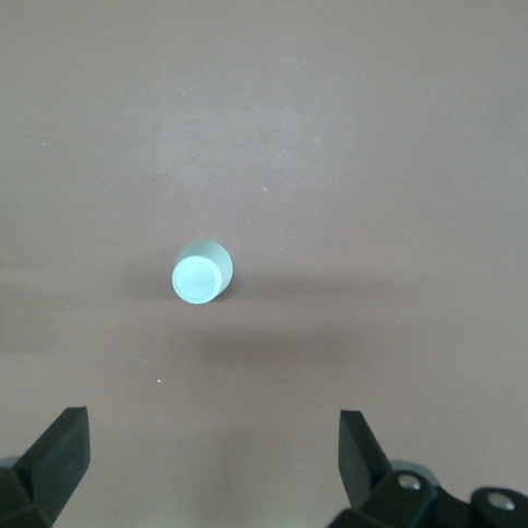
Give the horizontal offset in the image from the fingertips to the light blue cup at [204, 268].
34 mm to the left

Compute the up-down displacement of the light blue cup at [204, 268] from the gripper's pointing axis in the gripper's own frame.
19 mm up

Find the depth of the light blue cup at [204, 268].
478 mm

